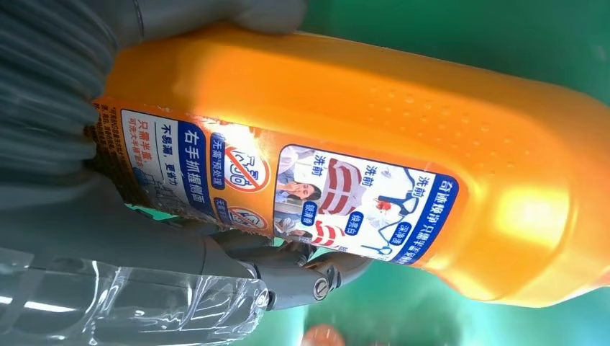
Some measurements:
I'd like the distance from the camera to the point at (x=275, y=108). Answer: 4in
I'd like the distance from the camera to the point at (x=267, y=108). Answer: 4in
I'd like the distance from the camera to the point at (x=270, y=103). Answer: 4in
